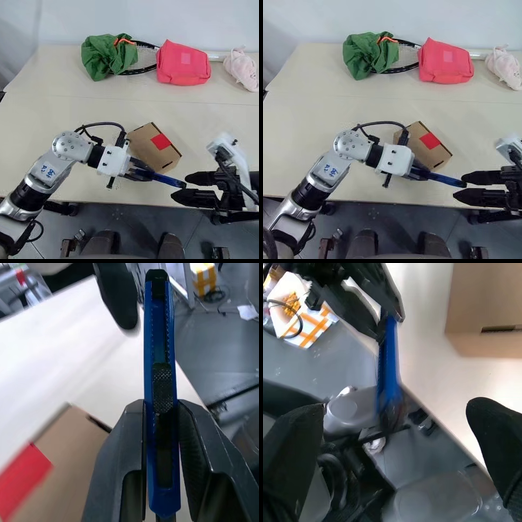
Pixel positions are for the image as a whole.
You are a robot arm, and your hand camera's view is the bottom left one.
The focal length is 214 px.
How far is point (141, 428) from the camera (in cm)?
7.2
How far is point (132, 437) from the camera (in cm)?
6.8
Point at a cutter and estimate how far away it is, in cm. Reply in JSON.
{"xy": [159, 366], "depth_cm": 10.1}
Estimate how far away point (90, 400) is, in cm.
28.5
